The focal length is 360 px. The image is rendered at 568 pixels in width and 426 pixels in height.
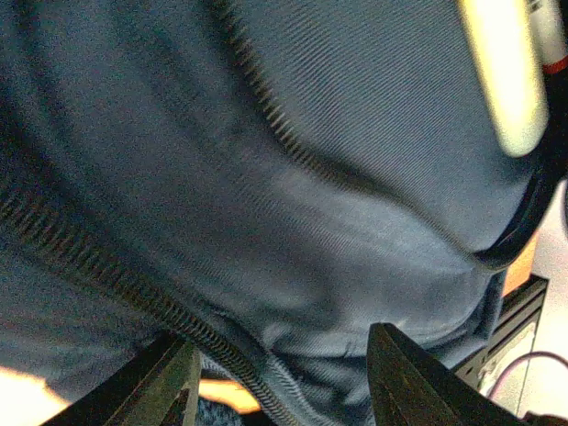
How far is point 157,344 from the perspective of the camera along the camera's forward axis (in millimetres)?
76

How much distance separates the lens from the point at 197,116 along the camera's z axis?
0.083 meters

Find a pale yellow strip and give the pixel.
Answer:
[502,75]

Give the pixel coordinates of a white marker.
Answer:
(548,34)

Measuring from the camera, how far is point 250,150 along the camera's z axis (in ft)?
0.308

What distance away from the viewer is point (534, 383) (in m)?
0.587

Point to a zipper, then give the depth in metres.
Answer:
(131, 286), 0.078 metres

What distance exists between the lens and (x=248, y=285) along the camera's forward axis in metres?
0.104

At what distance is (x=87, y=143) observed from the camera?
7.2 cm

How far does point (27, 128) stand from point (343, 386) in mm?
136

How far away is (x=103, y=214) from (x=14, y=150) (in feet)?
0.064

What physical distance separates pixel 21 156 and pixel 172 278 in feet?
0.133

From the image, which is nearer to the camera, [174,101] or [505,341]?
[174,101]

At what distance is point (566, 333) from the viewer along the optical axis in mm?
540

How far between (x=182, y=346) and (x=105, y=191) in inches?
1.47

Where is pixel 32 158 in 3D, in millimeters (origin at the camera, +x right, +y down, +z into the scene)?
(-47, -10, 66)

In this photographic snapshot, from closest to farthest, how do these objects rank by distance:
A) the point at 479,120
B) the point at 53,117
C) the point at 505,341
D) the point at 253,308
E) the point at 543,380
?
the point at 53,117, the point at 253,308, the point at 479,120, the point at 505,341, the point at 543,380

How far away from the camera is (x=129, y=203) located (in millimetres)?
80

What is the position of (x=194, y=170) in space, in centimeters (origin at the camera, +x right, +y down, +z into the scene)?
(-2.2, -1.0, 8.8)

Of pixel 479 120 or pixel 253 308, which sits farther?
pixel 479 120
